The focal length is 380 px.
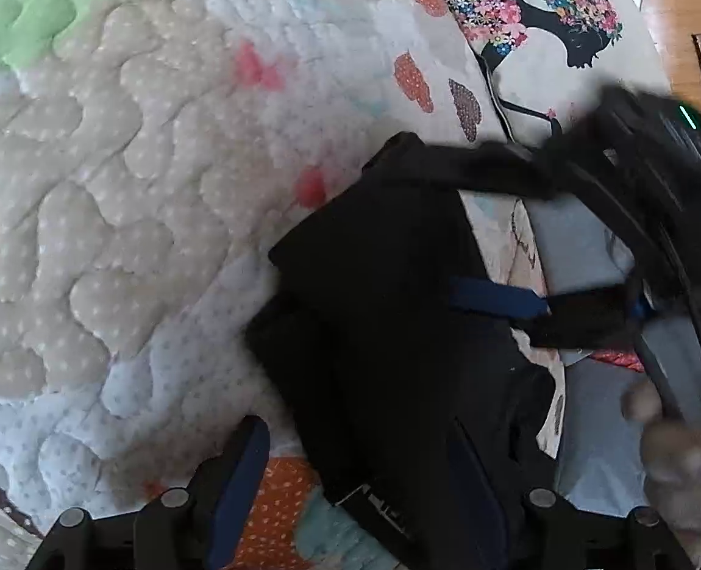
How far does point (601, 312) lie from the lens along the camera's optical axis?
0.155 m

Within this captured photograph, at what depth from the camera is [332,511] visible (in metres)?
0.138

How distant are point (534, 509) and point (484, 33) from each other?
0.501 m

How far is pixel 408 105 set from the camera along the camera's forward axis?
251 millimetres

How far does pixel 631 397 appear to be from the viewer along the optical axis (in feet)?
0.412

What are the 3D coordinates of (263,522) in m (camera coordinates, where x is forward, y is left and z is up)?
(0.115, 0.033, -0.086)

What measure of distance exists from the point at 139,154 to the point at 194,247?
0.031 m

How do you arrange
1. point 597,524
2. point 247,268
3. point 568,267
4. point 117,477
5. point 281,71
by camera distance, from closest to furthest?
point 597,524 → point 117,477 → point 247,268 → point 281,71 → point 568,267

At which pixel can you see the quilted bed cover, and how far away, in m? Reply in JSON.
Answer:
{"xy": [75, 208], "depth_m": 0.073}

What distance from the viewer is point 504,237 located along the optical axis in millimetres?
394

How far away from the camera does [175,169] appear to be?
0.095 m

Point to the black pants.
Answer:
(398, 354)

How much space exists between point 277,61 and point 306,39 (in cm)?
3.7

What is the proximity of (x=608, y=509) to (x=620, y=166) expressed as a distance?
0.774 meters

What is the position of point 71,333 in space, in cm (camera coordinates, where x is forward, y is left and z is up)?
(7.2, 6.8, -1.0)

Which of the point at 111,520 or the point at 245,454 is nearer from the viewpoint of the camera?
the point at 111,520

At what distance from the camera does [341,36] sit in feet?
0.615

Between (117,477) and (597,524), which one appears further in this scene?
(117,477)

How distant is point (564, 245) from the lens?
0.527m
